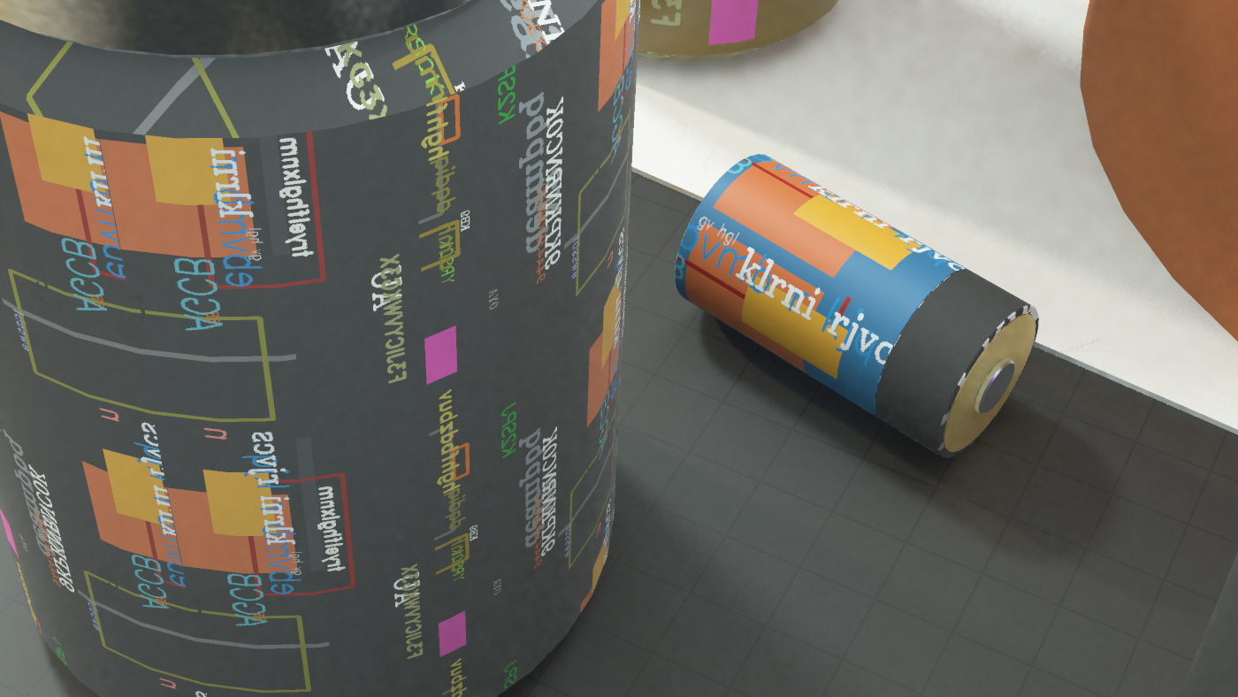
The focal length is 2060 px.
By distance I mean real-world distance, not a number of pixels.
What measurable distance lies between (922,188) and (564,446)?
12.4cm

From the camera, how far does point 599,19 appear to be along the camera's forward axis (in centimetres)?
20.8

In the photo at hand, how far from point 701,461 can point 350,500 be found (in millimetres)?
90

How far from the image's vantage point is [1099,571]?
29.7 centimetres

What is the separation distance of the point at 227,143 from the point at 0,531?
12.6cm

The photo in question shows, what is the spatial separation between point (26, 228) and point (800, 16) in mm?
193

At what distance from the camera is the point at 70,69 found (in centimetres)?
19.0

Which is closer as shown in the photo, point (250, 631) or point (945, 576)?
point (250, 631)

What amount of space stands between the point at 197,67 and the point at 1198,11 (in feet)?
0.583

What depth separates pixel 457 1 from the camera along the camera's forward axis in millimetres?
192

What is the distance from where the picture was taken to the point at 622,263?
24.8 centimetres

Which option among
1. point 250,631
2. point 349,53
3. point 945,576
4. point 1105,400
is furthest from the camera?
point 1105,400

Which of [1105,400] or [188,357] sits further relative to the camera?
[1105,400]

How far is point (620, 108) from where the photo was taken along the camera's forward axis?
0.225 m

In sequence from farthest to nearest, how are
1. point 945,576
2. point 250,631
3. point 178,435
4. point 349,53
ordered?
1. point 945,576
2. point 250,631
3. point 178,435
4. point 349,53

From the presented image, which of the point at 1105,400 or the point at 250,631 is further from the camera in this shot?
the point at 1105,400

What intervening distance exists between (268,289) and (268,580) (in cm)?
4.7

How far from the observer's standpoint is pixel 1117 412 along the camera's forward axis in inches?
12.53

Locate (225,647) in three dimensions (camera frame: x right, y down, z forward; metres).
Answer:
(-0.047, 0.036, 0.248)

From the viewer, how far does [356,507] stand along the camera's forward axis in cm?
23.0

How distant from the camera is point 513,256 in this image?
0.709 ft

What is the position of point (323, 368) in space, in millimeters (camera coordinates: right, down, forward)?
(-31, 2, 213)

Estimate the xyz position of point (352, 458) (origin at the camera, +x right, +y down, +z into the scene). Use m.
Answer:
(-0.029, 0.012, 0.224)
